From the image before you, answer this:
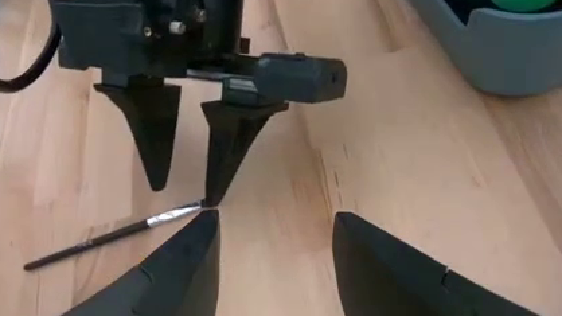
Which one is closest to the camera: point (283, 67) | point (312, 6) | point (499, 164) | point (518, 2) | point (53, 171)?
point (283, 67)

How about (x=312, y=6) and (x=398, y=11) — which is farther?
(x=312, y=6)

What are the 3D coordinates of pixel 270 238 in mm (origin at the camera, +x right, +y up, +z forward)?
(-7, -52, 276)

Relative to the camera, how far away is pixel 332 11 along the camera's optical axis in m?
0.372

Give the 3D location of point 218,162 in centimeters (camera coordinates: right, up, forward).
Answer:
(-3.8, -0.3, 26.2)

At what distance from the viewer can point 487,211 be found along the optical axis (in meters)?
0.257

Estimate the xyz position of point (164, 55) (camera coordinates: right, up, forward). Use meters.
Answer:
(-0.060, 0.052, 0.221)

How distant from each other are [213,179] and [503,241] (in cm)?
16.9

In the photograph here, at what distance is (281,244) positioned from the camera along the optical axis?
273 mm

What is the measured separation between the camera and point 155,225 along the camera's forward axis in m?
0.300

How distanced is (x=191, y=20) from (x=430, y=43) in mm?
190

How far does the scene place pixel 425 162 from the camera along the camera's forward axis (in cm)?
28.1

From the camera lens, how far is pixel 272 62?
0.214 metres

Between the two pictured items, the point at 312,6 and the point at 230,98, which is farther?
the point at 312,6

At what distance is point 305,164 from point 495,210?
116 mm

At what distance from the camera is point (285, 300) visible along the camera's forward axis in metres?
0.253

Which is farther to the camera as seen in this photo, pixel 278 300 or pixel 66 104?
pixel 66 104

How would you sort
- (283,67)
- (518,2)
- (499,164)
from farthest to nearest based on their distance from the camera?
1. (499,164)
2. (518,2)
3. (283,67)

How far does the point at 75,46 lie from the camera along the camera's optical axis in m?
0.215

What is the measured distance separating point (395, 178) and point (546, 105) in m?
0.101

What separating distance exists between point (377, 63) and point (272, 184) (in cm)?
12.1

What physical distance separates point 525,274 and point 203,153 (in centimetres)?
21.6

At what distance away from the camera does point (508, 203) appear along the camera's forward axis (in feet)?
0.840
